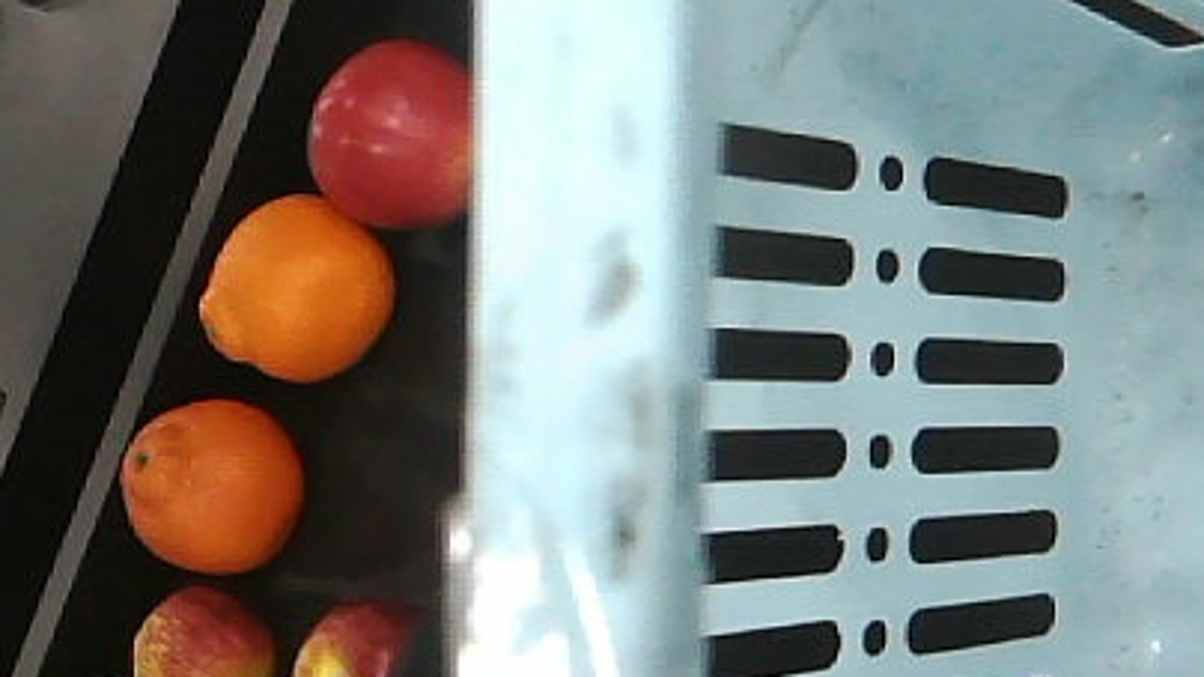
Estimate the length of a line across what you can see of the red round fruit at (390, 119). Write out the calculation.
Actual size: about 8.9 cm
Edge pixels: (390, 40), (390, 228)
Size in pixels = 228 - 40 = 188 px
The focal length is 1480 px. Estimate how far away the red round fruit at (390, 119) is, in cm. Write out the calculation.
Depth = focal length * actual size / size in pixels = 1480 * 8.9 / 188 = 70.1 cm
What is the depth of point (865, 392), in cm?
27.6
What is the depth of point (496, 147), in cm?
8.1
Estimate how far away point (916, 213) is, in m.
0.274
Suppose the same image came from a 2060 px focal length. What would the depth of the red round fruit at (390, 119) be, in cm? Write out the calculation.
Depth = focal length * actual size / size in pixels = 2060 * 8.9 / 188 = 97.5 cm
